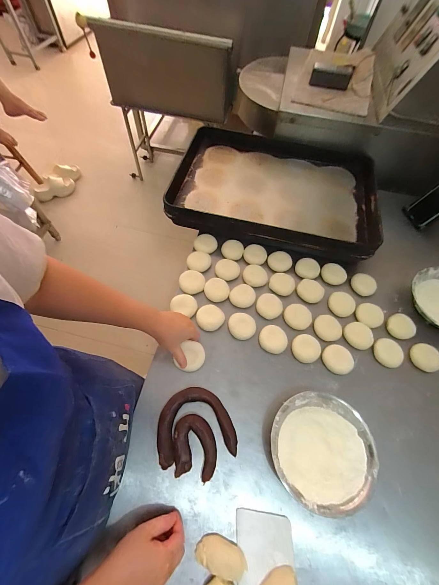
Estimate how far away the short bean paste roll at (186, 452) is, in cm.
48.7
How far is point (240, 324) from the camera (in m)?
0.593
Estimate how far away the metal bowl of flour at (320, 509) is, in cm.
48.8
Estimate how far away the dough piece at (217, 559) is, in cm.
41.7
